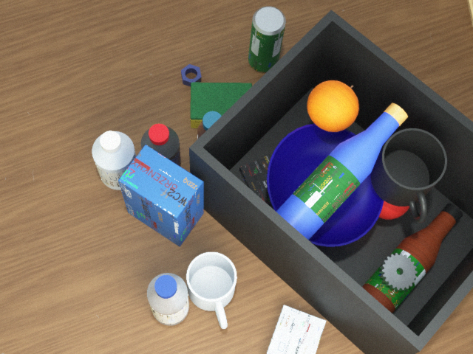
> If you measured straight from the mug located at column 211, row 283 to the bottle located at column 113, row 156 with a ruler, what would you get? Report lengths in inches.
About 9.8 inches, straight-line.
> Say whether the bottle located at column 113, row 156 is located less than 80 inches from the camera that shot this. Yes or no?
Yes
> Would you say the box located at column 162, row 195 lies more than 70 inches from where the camera is? Yes or no?
No
> Guess how far the point at column 214, row 87 is from the lens. Report lengths in inches.
Approximately 50.6 inches.
